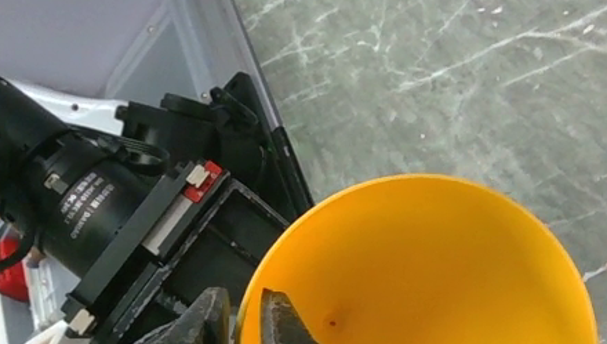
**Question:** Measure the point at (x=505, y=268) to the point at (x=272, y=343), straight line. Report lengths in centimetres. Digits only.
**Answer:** 7.5

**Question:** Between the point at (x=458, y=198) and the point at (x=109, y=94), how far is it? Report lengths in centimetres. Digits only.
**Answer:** 75.9

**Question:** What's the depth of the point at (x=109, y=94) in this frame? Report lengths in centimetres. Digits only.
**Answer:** 82.9

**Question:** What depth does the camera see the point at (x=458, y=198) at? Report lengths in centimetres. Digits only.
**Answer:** 14.3

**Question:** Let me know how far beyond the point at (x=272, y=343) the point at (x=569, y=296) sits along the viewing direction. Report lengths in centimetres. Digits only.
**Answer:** 3.6

